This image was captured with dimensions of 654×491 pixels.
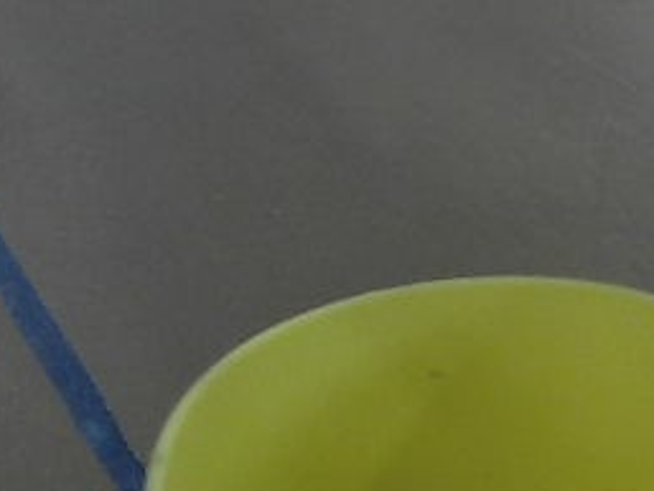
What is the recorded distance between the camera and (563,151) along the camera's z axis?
1.497ft

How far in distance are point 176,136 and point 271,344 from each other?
238 millimetres

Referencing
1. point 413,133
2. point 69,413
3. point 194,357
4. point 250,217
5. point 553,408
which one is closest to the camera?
point 553,408

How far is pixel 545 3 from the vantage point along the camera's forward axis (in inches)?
20.86

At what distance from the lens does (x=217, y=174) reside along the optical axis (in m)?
0.38

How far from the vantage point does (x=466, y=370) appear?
169mm

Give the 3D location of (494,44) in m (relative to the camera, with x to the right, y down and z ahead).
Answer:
(0.071, -0.085, 0.492)

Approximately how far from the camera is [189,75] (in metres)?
0.41

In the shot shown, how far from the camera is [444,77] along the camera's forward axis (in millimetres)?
462

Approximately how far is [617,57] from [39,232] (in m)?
0.29

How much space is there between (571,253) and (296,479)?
27.2 centimetres

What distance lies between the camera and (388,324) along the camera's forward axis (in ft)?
0.55

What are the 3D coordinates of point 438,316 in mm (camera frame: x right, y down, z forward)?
(16, 10, 169)

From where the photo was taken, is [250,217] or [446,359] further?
[250,217]

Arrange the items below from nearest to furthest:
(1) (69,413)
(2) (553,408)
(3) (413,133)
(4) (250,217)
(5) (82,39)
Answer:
(2) (553,408) < (1) (69,413) < (4) (250,217) < (5) (82,39) < (3) (413,133)

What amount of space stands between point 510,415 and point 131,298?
0.19m

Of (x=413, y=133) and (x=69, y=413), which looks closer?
(x=69, y=413)

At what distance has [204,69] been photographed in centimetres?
41.3

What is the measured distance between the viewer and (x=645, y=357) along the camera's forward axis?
0.524 ft

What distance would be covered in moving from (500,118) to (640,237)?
0.233 ft

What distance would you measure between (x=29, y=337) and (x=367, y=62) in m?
0.19

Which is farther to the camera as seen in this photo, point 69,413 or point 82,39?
point 82,39

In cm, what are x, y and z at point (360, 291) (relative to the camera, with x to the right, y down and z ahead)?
(1.0, 1.4, 36.9)
